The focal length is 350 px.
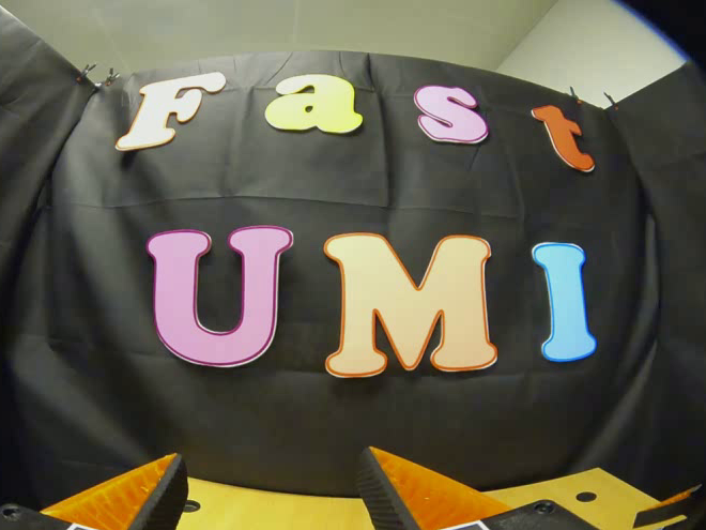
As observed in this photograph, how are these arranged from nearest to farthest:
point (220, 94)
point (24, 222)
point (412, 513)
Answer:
point (412, 513), point (24, 222), point (220, 94)

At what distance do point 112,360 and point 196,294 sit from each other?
0.254 meters

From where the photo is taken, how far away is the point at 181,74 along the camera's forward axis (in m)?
0.817

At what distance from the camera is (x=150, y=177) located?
2.201 ft

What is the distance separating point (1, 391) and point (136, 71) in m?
1.254

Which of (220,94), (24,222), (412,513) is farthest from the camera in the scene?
(220,94)

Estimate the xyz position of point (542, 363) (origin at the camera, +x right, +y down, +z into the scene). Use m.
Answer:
(0.426, 0.219, 0.638)

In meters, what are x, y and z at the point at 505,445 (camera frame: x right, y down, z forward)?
(0.354, 0.412, 0.590)

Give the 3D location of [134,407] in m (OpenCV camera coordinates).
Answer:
(-0.446, 0.333, 0.546)

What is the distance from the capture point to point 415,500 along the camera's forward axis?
0.090 m

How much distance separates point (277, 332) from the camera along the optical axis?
1.983ft

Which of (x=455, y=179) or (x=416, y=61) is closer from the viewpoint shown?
(x=455, y=179)

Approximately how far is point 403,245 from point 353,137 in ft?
1.047

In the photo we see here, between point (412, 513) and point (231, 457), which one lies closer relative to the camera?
point (412, 513)

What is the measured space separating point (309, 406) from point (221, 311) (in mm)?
266

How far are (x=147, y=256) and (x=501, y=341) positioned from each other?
75.3 cm

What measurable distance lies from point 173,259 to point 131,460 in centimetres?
52.4

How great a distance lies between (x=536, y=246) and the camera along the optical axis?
2.264 feet

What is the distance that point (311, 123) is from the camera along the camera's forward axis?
0.771 m

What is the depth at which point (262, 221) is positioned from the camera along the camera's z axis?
648mm

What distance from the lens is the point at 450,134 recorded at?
781 mm

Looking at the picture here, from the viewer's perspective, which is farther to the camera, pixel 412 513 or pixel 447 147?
pixel 447 147

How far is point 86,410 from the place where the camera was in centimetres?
50.8
